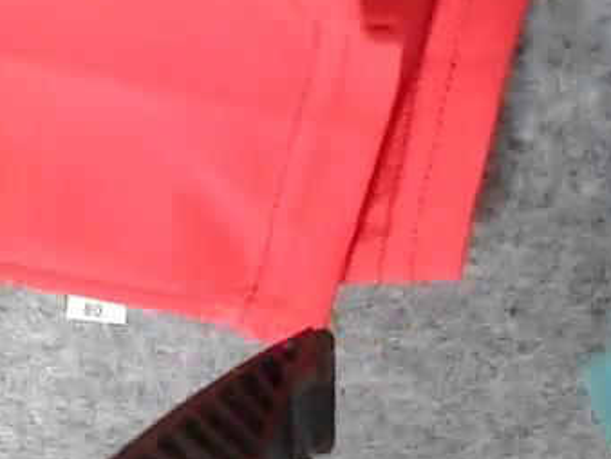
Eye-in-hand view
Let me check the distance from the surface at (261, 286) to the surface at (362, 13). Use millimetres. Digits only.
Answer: 75
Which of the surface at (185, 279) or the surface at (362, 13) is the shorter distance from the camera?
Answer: surface at (362, 13)
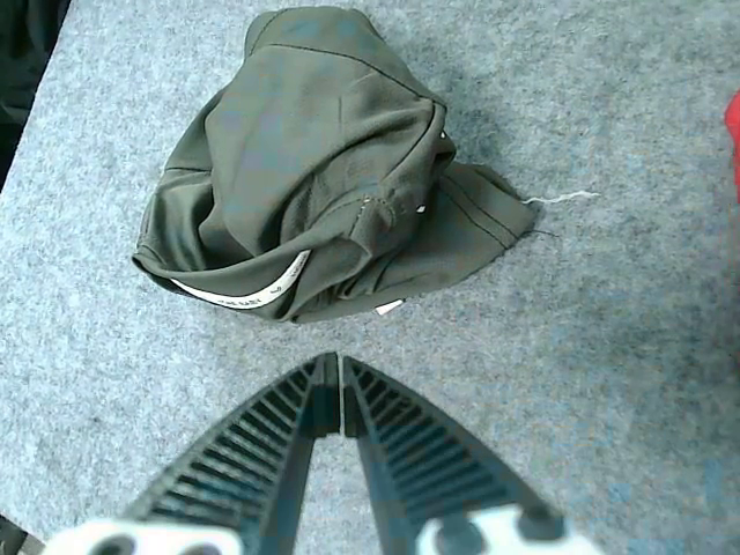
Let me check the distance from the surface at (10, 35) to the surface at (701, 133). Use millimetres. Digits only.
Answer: 526
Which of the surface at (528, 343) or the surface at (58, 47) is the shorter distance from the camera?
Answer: surface at (528, 343)
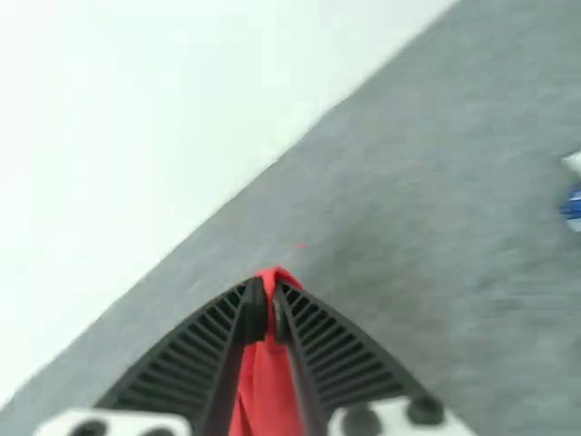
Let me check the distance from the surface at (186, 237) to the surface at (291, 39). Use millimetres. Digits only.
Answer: 235
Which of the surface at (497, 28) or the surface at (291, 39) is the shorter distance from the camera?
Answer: surface at (291, 39)
